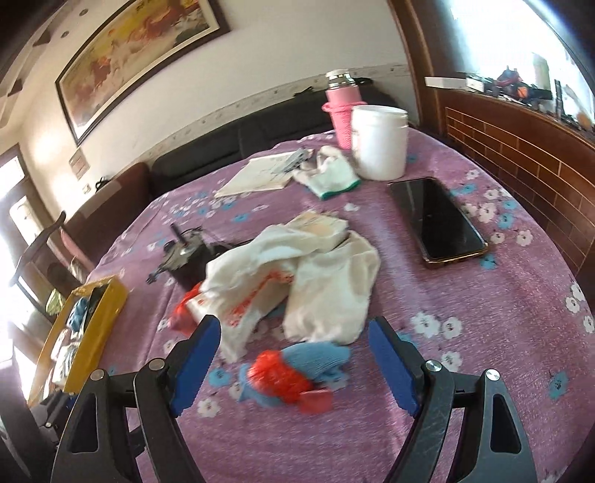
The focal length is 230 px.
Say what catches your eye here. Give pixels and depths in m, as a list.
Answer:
- notebook [256,174]: 0.495 m
- white glove [330,174]: 0.320 m
- white jar [379,141]: 0.271 m
- phone [434,219]: 0.216 m
- pink bottle [341,112]: 0.393 m

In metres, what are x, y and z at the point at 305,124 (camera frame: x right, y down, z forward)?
(0.074, -0.839, 1.277)

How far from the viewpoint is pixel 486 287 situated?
14.6cm

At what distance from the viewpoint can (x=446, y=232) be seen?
198mm

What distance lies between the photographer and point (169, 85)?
1.216 meters

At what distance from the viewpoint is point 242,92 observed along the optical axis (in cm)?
131.8

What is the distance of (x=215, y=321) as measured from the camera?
0.109 metres

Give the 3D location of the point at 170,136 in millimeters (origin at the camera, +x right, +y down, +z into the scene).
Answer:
(-1018, -986, 1496)

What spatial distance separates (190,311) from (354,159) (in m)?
0.301

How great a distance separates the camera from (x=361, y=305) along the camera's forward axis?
0.166 meters

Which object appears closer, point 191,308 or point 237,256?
point 237,256

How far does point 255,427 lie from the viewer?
0.426 ft

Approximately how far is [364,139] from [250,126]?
4.329ft

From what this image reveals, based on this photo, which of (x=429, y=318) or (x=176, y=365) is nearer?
(x=176, y=365)

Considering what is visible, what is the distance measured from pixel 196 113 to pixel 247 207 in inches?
62.58

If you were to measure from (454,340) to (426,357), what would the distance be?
0.093ft

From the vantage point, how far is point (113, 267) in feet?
1.371

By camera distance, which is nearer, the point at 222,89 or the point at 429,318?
the point at 429,318
